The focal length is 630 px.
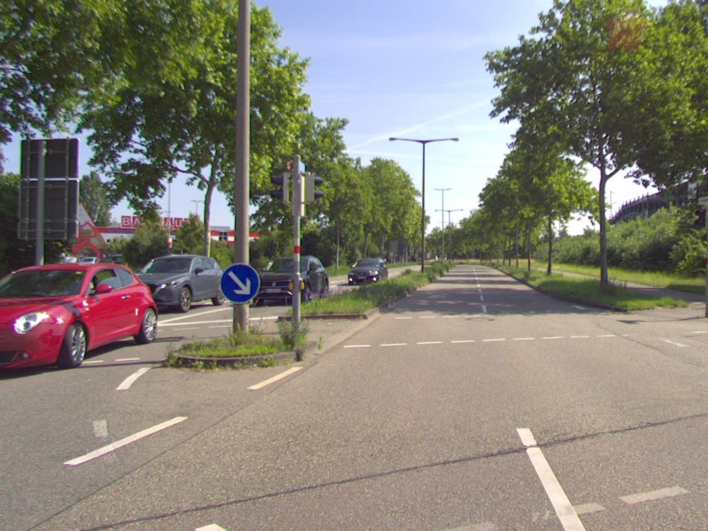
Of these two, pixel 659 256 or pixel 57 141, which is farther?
pixel 659 256

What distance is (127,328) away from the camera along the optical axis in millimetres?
10958

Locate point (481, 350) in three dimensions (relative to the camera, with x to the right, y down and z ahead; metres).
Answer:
(2.20, 1.43, 10.67)

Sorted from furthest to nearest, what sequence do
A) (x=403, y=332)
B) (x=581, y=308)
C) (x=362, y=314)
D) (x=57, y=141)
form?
(x=581, y=308) → (x=57, y=141) → (x=362, y=314) → (x=403, y=332)

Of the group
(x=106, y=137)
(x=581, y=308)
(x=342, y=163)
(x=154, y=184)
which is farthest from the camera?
(x=342, y=163)

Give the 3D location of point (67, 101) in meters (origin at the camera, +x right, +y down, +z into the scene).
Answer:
(-9.08, -5.13, 21.28)

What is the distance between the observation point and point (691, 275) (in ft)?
132

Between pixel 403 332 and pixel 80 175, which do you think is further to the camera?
pixel 80 175

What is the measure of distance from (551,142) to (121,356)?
22611 mm

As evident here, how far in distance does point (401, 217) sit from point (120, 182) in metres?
48.1

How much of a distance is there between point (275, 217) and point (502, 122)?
20.8 meters

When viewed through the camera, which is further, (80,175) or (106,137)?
(106,137)

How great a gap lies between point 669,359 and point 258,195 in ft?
116

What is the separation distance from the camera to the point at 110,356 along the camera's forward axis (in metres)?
10.3

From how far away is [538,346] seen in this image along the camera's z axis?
36.3 ft

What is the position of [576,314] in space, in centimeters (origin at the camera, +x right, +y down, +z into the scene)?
(681, 147, 1864)

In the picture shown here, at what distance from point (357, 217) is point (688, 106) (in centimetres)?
4518

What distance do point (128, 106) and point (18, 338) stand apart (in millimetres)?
22057

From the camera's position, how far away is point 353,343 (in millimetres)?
11688

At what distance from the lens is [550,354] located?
34.1 feet

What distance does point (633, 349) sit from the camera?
11068mm

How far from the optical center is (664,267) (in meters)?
49.6

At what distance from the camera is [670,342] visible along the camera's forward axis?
12015mm
